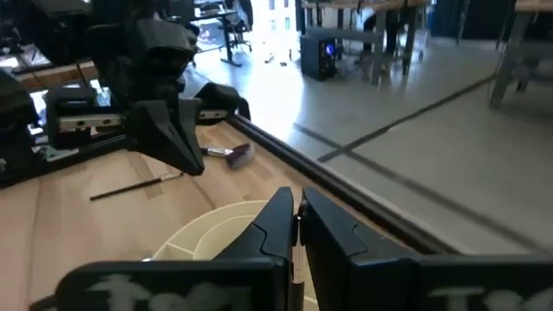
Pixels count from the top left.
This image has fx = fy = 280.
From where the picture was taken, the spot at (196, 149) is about 0.26 m away.
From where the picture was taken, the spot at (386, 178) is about 1.74 m away.
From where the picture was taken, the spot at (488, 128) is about 2.14 m away.
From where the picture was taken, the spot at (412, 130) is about 2.22 m away.
